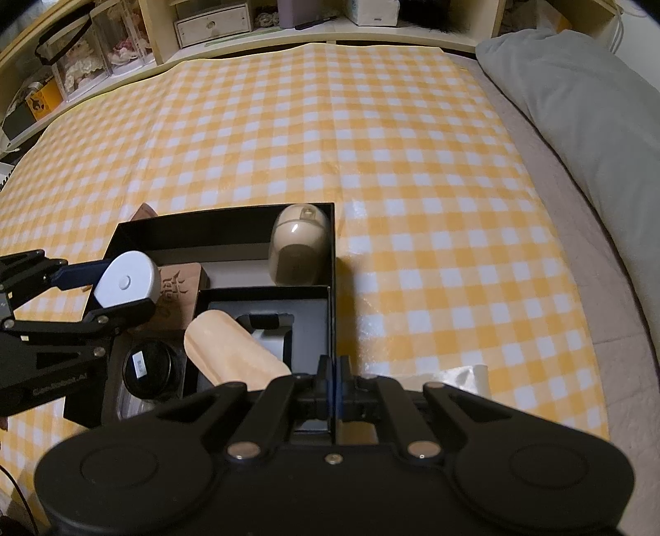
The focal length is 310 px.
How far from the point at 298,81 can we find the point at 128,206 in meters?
0.333

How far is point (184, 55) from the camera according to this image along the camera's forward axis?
1.563ft

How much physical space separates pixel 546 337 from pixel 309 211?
0.897ft

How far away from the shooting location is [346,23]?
1.732 feet

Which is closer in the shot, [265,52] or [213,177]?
[213,177]

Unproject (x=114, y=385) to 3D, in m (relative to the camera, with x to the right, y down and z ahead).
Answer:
(-0.195, 0.087, 0.212)

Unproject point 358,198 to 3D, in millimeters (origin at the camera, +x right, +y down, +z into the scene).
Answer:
(25, -99, 341)

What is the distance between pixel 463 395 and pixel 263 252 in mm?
254

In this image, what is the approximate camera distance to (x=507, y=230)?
32.9cm

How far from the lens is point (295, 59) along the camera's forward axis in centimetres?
46.6

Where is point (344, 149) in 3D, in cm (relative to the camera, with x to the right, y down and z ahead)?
(1.1, -17.6, 37.3)

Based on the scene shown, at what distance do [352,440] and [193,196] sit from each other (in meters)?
0.324

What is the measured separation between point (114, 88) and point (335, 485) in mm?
828

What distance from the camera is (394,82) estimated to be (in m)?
0.444

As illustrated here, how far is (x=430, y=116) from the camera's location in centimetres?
41.0

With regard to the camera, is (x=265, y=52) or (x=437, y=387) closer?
(x=437, y=387)

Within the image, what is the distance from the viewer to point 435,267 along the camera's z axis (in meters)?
0.307

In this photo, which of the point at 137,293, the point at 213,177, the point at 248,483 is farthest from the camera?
the point at 213,177

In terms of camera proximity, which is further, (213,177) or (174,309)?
(213,177)

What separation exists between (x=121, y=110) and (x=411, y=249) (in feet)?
1.966

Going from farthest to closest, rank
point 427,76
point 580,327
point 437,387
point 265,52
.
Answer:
1. point 265,52
2. point 427,76
3. point 580,327
4. point 437,387

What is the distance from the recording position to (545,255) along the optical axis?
1.042ft

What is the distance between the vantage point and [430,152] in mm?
376
